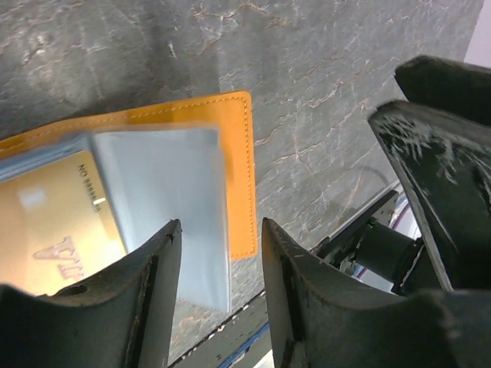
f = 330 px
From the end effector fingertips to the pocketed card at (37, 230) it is 8 cm.
